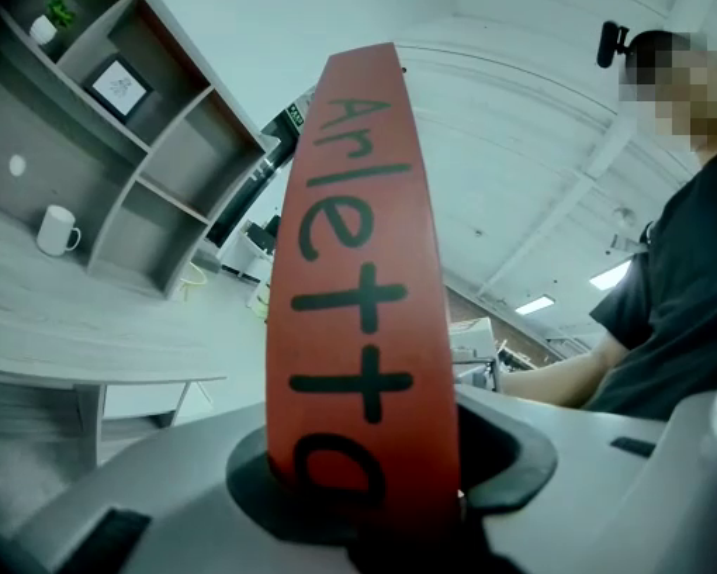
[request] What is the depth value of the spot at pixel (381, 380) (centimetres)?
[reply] 5.7cm.
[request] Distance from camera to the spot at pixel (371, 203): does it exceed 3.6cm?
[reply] Yes.
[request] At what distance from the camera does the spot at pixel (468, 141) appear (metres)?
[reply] 1.719m.
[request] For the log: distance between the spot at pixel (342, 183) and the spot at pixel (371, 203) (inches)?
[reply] 0.6in.
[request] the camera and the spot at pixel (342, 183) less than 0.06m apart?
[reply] No.
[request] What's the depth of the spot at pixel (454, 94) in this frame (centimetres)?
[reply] 135.3cm.
